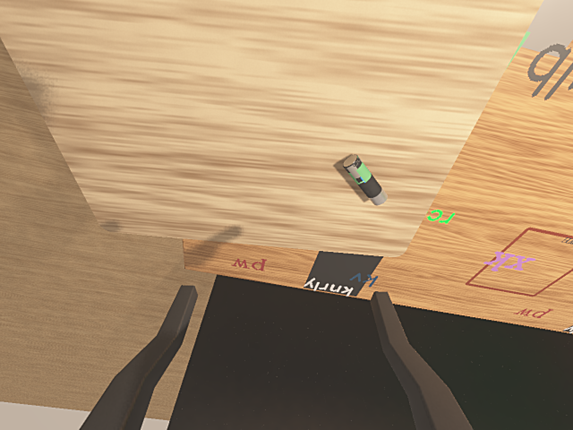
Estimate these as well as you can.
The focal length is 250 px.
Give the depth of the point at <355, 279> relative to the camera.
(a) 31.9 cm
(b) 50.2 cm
(a) 31.9 cm
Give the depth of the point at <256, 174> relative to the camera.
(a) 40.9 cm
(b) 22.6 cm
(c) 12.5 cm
(b) 22.6 cm
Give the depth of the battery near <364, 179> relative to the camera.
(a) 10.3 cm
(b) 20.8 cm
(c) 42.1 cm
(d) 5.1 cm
(b) 20.8 cm
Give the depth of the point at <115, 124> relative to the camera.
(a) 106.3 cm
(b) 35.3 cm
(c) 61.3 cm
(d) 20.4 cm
(d) 20.4 cm
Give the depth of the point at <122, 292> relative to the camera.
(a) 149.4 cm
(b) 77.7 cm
(a) 149.4 cm
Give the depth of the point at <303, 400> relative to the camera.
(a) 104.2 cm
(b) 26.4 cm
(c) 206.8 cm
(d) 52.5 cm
(d) 52.5 cm
